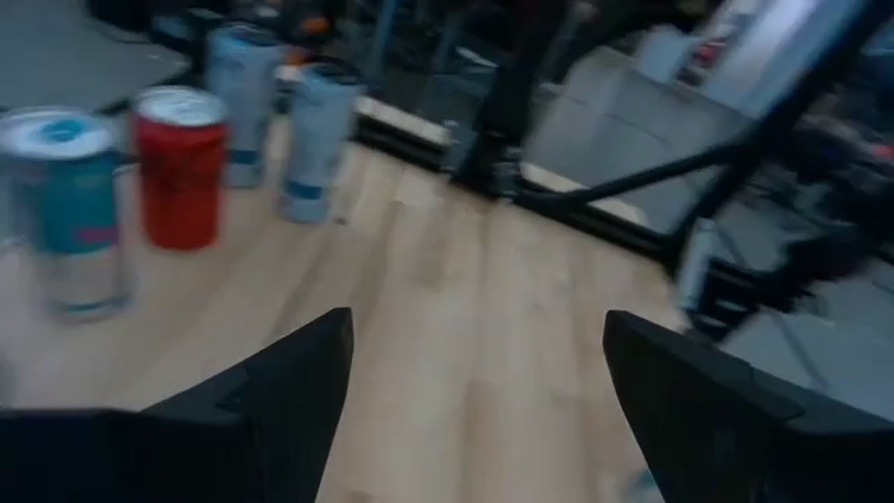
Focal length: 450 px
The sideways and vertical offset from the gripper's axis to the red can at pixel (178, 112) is 20.4 centimeters to the left and 4.3 centimeters up.
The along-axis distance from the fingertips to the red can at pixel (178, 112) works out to 23.7 centimeters.
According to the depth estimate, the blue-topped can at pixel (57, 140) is 24.1 centimeters from the camera.
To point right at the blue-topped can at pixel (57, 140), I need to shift 22.2 centimeters to the left and 3.2 centimeters up.
